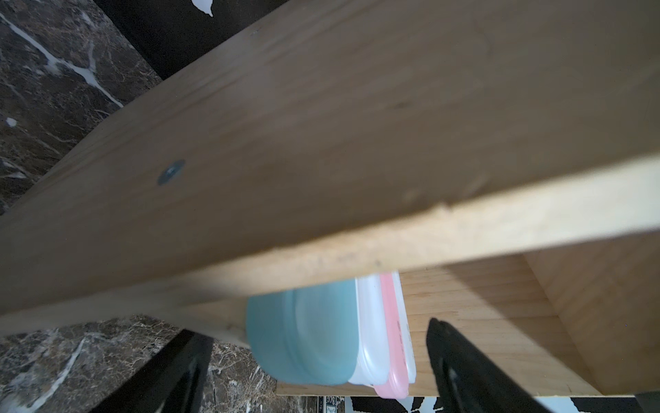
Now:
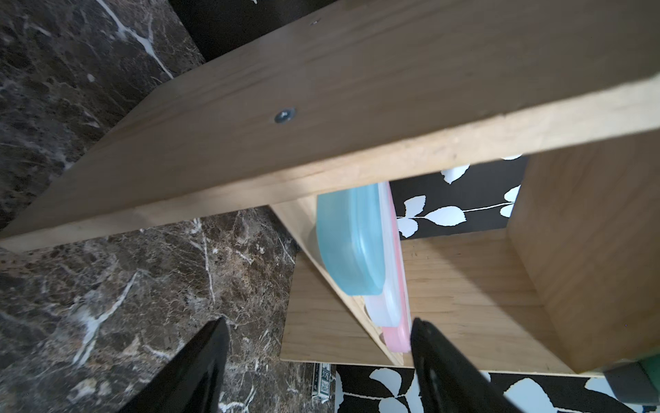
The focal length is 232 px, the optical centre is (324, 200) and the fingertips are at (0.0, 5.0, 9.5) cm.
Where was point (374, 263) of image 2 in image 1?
[326, 348]
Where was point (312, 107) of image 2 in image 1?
[203, 159]
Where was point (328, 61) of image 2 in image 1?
[247, 84]
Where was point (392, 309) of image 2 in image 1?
[374, 370]
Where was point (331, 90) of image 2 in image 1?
[233, 130]
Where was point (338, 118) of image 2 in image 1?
[219, 184]
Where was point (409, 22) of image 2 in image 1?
[343, 24]
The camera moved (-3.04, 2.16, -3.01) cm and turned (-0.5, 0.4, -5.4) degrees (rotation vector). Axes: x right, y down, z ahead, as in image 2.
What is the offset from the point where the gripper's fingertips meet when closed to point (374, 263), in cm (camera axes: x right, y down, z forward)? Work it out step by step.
In image 1: (326, 348)
Lens distortion: small
Without the rotation = (326, 348) rotated by (0.5, -0.4, 5.4) degrees = (311, 345)
Shift in y = 345 - 263 = 82 px
Pixels from centre = 345 - 200 = 145 px
Depth = (focal length * move down - pixels from centre * move ahead) / shift = (232 * 2.16 - 145 * (-3.01)) / 82 = (501.12 - (-436.45)) / 82 = 937.57 / 82 = 11.4 cm
Right of the camera ≈ 2.5 cm
Down from the camera ≈ 2.9 cm
Offset = (right, down, depth) - fingertips = (2.5, 2.9, 11.4) - (0.0, 5.0, 9.5) = (2.5, -2.1, 1.9) cm
Between the fingers? no
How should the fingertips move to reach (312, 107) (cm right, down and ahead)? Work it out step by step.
In image 1: (203, 159)
Lens distortion: small
Without the rotation = (203, 159) rotated by (0.5, -0.4, 5.4) degrees = (205, 145)
Shift in x = 205 - 312 = -107 px
Pixels from centre = 205 - 324 = -119 px
Depth = (focal length * move right - pixels from centre * move ahead) / shift = (232 * (-3.04) - (-119) * (-3.01)) / (-107) = (-705.28 - 358.19) / (-107) = -1063.47 / (-107) = 9.9 cm
Right of the camera ≈ -0.5 cm
Down from the camera ≈ -3.7 cm
Offset = (right, down, depth) - fingertips = (-0.5, -3.7, 9.9) - (0.0, 5.0, 9.5) = (-0.5, -8.7, 0.4) cm
Between the fingers? no
